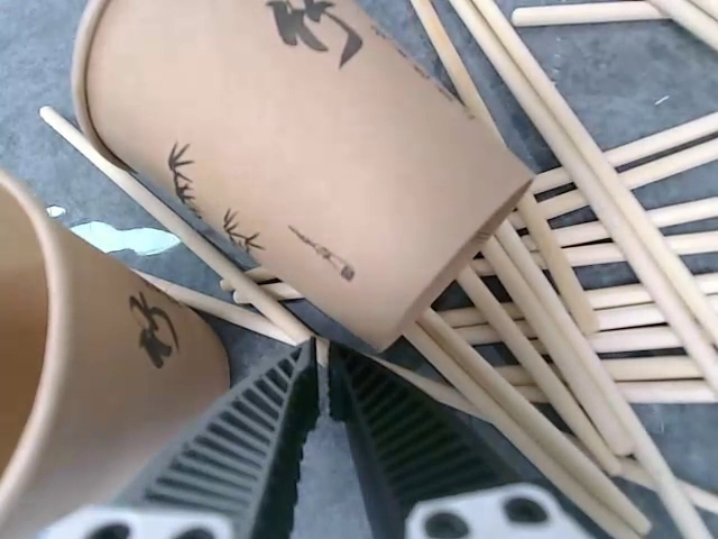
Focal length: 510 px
- sensor-to-tipped-over paper cup at <304, 170> distance: 10 cm.
- estimated depth of the upright paper cup at <80, 381>: 8 cm.
- sensor-to-surface at <205, 490> distance: 8 cm.
- the surface at <278, 301> distance from lens: 16 cm.
